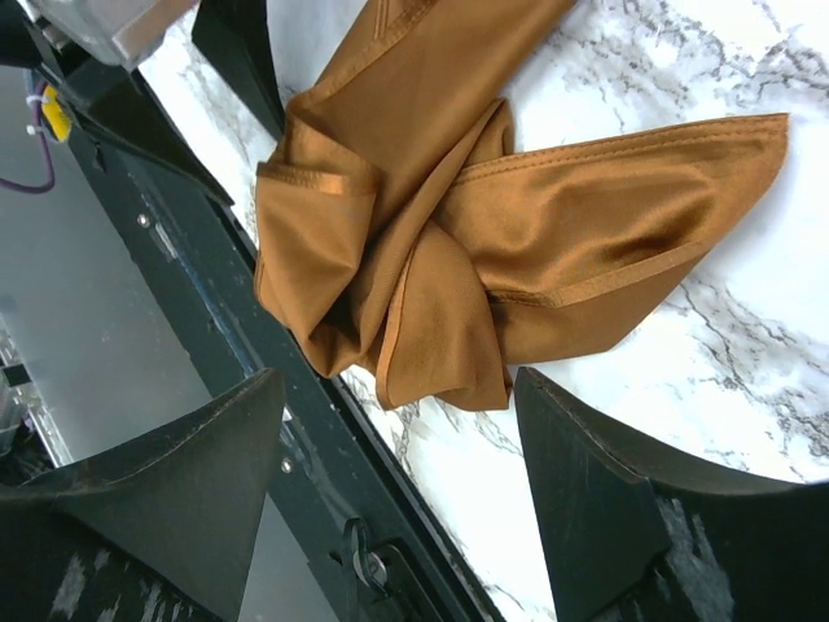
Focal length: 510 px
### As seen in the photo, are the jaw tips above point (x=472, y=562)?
Yes.

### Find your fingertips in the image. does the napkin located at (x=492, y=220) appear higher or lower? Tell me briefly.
In the image, the napkin located at (x=492, y=220) appears higher than the fingertips.

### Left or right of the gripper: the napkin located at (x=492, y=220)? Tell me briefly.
Right!

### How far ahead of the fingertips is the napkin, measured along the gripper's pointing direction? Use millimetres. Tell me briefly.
About 103 millimeters, forward only.

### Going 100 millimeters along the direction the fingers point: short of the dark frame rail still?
Yes.

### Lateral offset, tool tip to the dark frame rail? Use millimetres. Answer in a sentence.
That's 170 millimeters left.

